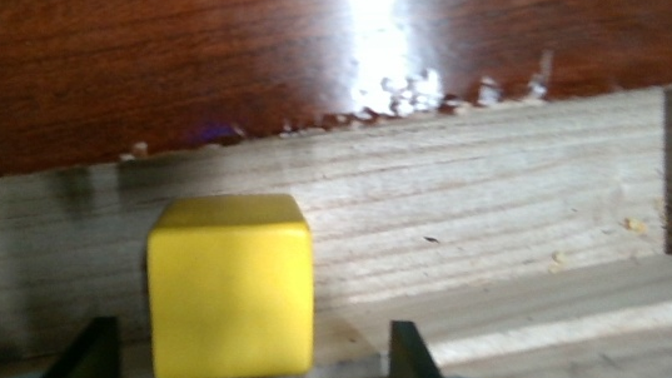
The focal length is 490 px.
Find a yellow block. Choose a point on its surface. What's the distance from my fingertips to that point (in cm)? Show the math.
Where the fingertips would meet: at (259, 334), depth: about 16.4 cm
Yellow block: at (228, 288), depth: about 15.4 cm
Forward = object depth - fingertip depth = 15.4 - 16.4 = -1.0 cm
Right of the fingertips: about -0.9 cm
Down from the fingertips: about -1.8 cm
Total distance = sqrt(forward^2 + right^2 + down^2) = sqrt((-1.0)^2 + (-0.9)^2 + (-1.8)^2) = 2.2 cm
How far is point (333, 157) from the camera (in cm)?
19.5
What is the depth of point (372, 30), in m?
0.104
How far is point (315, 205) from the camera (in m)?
0.197
